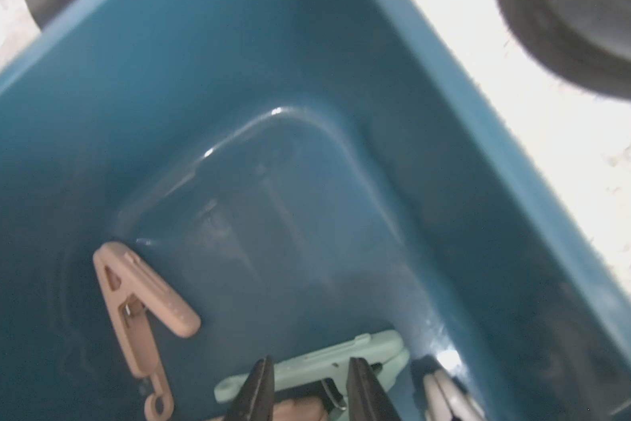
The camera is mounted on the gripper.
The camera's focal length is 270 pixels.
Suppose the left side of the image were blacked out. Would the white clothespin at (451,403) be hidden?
No.
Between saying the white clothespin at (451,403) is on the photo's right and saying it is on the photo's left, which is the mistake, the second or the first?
The second.
